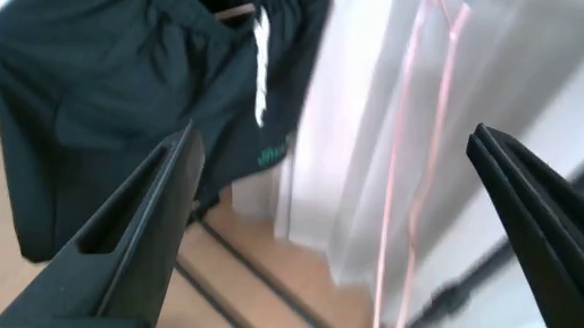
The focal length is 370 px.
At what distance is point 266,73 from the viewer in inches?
20.20

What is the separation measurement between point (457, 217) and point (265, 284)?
0.772m

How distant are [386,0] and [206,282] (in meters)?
1.046

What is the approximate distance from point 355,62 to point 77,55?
1.450 ft

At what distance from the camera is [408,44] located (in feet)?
1.708

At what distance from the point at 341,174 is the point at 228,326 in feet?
2.076

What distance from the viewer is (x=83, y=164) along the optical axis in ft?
1.957

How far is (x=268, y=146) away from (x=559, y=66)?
1.474ft

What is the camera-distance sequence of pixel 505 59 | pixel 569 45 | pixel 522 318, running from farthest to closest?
pixel 522 318 > pixel 505 59 > pixel 569 45

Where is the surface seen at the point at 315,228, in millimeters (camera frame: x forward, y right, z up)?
(1174, 76, -203)

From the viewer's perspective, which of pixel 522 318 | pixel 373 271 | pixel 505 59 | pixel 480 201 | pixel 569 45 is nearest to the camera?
pixel 569 45

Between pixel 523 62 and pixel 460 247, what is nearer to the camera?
pixel 523 62

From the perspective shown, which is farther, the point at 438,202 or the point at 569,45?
the point at 438,202

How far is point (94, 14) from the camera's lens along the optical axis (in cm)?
41.3

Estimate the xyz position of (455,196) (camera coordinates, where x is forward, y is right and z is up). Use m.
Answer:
(0.681, 0.308, -0.062)

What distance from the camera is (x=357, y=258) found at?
1.063m

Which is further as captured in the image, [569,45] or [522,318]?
[522,318]

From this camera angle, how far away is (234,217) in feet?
4.642

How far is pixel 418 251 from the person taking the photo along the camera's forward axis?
846mm

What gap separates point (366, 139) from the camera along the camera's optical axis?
75.0 cm

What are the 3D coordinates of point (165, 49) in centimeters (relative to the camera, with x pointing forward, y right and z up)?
(45.0, -15.2, 13.9)

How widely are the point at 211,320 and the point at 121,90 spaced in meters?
0.915

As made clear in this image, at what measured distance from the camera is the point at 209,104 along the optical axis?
537 millimetres
